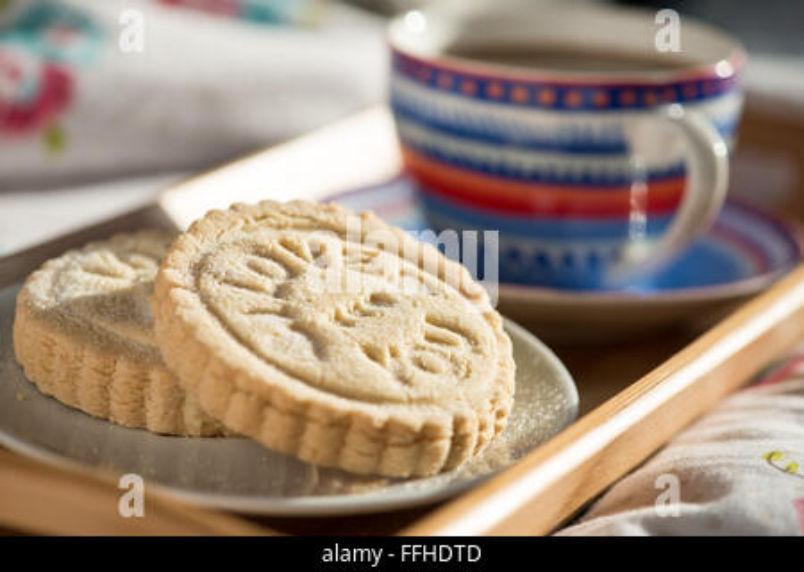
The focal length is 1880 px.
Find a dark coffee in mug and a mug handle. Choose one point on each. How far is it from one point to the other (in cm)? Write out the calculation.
Dark coffee in mug: at (569, 58), depth ~ 55.2 cm
Mug handle: at (692, 199), depth ~ 48.8 cm
Difference in the image plane ~ 5.2 cm
Depth difference = 55.2 - 48.8 = 6.4 cm
Straight-line distance = sqrt(difference in the image plane**2 + depth difference**2) = sqrt(5.2**2 + 6.4**2) = 8.2 cm
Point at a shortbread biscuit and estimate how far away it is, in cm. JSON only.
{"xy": [335, 338], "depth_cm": 38.7}
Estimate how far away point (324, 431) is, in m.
0.375
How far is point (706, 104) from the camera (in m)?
0.500
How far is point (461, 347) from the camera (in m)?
0.400
